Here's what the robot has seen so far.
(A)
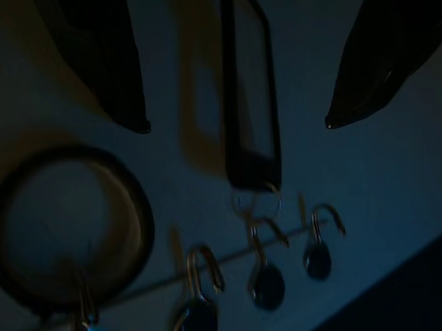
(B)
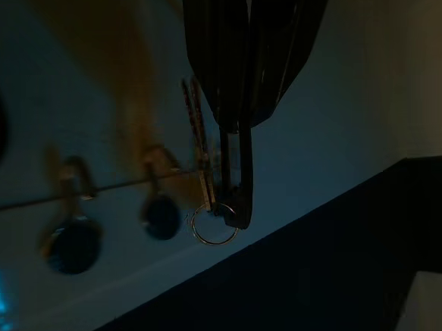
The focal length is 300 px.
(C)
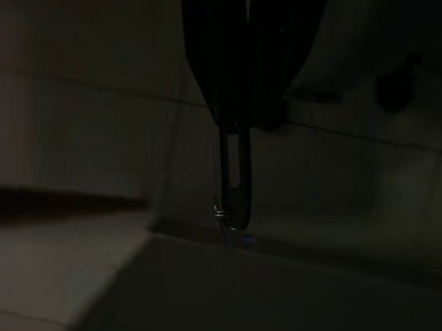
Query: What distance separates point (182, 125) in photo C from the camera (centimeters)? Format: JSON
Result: {"estimate_cm": 66.9}
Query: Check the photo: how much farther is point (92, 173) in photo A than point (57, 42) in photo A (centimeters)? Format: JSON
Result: {"estimate_cm": 2.8}
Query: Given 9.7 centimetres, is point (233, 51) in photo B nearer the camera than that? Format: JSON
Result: {"estimate": true}
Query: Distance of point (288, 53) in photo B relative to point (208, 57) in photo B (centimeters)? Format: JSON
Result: {"estimate_cm": 2.0}
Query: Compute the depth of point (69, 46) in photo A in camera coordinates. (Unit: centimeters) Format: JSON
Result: {"estimate_cm": 7.0}
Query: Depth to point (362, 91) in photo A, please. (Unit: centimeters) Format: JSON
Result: {"estimate_cm": 9.1}
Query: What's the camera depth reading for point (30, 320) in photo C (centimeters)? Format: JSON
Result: {"estimate_cm": 79.6}
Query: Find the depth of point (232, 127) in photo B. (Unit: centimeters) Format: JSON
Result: {"estimate_cm": 9.7}
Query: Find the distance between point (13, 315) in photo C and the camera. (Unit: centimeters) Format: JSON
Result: {"estimate_cm": 80.0}
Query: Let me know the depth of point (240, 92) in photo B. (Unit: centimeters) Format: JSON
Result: {"estimate_cm": 8.4}
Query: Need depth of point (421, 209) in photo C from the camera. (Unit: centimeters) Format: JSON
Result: {"estimate_cm": 66.3}
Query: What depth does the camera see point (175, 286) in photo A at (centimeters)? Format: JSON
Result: {"estimate_cm": 11.7}
